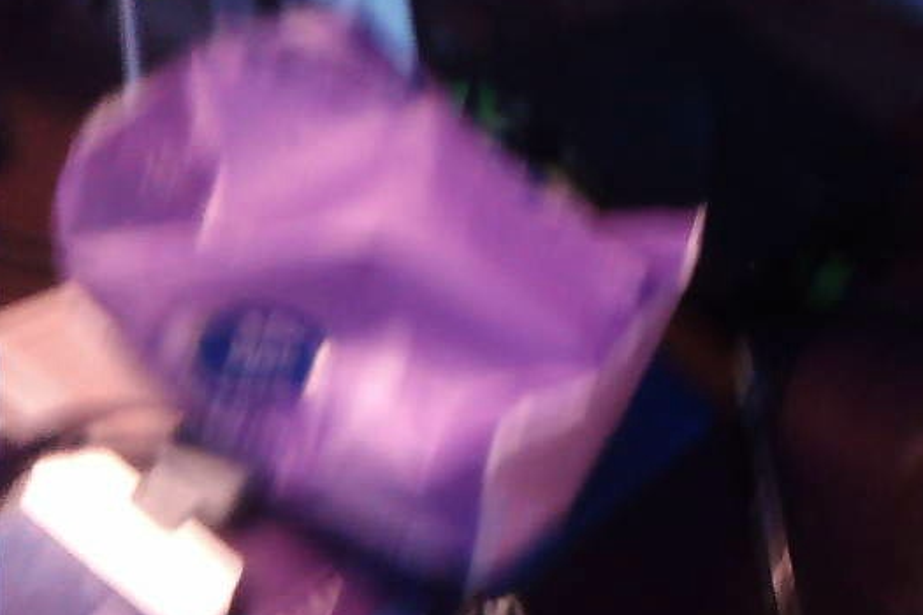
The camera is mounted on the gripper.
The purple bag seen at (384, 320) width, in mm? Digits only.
139
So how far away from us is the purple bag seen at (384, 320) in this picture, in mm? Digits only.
178
